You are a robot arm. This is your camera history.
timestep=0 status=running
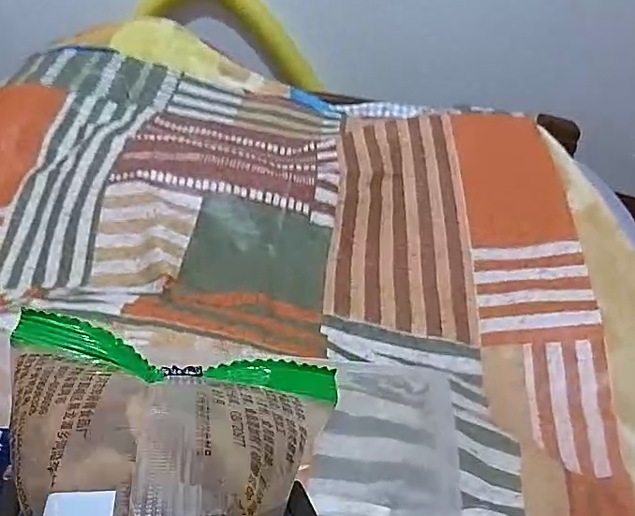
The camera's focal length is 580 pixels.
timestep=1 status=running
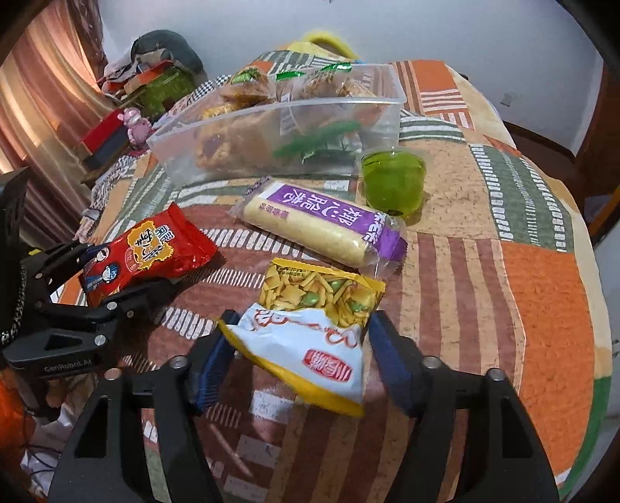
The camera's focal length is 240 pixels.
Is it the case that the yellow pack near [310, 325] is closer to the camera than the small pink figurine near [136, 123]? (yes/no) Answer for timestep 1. yes
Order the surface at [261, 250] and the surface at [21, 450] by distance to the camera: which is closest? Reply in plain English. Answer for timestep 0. Pretty sure it's the surface at [21, 450].
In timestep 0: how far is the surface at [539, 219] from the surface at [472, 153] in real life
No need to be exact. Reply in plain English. ~0.10 meters
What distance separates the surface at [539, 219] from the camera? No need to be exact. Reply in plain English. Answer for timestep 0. I'd say 0.49 meters.
